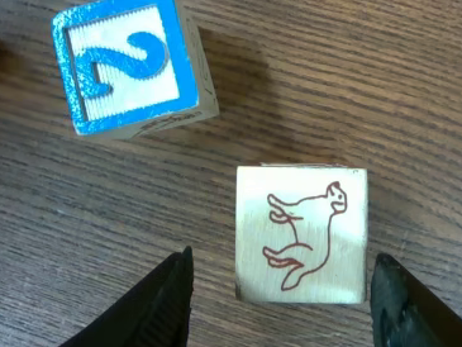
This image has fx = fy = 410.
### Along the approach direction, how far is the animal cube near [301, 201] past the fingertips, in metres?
~0.006 m

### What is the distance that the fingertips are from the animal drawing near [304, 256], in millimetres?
~7 mm

